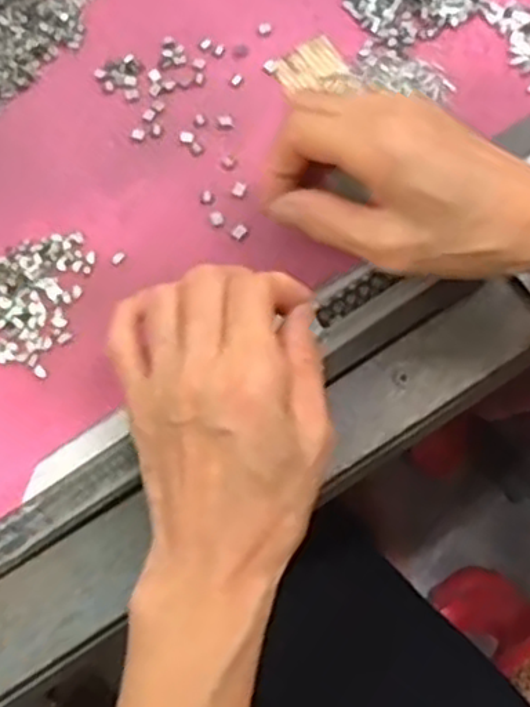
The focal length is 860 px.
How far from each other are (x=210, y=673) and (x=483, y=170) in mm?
214

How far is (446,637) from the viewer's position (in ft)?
1.925

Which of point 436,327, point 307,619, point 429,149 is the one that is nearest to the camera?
point 429,149

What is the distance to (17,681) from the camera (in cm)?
36.8

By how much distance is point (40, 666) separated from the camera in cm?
37.0

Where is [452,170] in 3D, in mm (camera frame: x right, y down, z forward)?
(71, -70, 333)

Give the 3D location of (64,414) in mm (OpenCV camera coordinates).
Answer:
(-93, 28, 392)

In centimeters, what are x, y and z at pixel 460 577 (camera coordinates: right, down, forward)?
(23.4, 27.1, 105.7)

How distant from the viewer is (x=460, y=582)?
1053 millimetres

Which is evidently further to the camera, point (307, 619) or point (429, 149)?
point (307, 619)

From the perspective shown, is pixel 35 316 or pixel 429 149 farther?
pixel 35 316

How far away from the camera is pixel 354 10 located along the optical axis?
46.0 cm

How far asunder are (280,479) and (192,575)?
48mm

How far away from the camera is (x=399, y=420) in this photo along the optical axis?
1.330ft

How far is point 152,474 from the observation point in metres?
0.338

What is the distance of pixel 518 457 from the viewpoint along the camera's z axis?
1072 millimetres

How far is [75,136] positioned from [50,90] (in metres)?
0.032

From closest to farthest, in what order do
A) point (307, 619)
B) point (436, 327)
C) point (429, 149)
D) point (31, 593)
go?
point (429, 149)
point (31, 593)
point (436, 327)
point (307, 619)

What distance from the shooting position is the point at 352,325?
1.317ft

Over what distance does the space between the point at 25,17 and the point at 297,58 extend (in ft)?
0.489

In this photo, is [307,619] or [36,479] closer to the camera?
[36,479]

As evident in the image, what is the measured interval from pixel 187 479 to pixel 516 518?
84.9 centimetres

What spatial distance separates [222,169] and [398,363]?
131 mm
